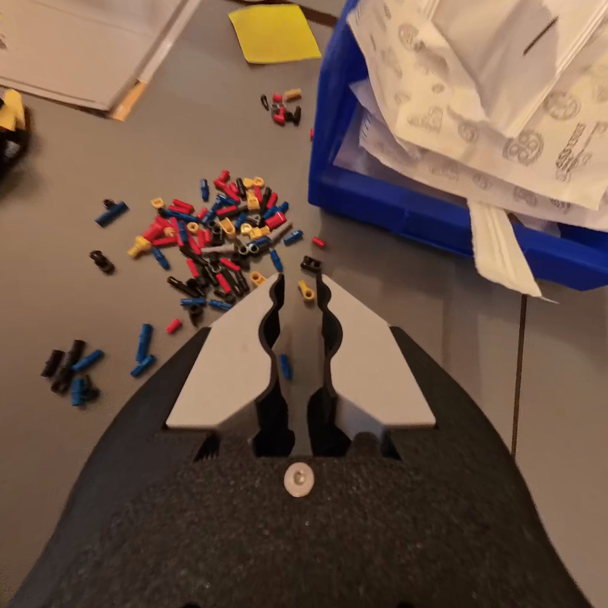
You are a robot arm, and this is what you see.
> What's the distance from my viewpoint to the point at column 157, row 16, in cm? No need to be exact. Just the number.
25
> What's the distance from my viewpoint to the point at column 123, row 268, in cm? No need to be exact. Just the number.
18
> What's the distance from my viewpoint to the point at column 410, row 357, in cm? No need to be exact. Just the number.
8
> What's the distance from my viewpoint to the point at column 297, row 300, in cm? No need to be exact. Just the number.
19
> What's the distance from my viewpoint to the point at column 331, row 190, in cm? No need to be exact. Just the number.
16
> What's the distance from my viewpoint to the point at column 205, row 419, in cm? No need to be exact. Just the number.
6
